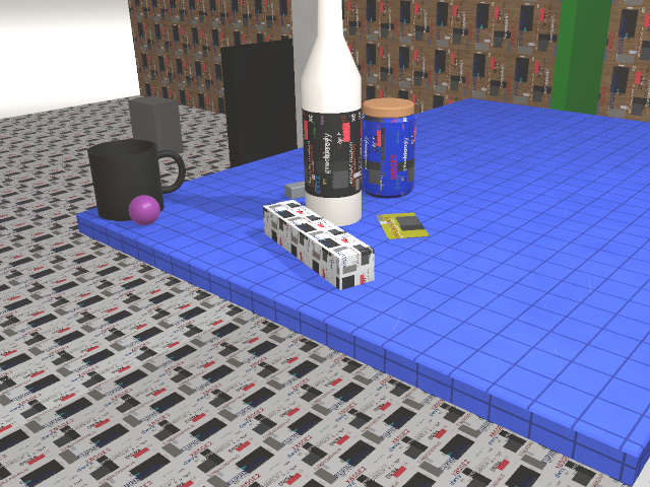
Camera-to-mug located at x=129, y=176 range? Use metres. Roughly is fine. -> Depth: 0.88 m.
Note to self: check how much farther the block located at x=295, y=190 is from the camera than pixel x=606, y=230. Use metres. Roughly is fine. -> Just about 0.13 m.
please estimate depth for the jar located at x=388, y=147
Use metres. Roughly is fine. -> Close to 0.93 m.
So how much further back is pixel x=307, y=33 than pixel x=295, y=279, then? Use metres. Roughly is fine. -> Looks like 1.40 m.
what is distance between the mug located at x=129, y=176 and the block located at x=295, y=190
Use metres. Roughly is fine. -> Straight line: 0.23 m.
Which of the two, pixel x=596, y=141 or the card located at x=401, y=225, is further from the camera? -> pixel x=596, y=141
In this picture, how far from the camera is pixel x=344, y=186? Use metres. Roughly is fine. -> Somewhere near 0.85 m.
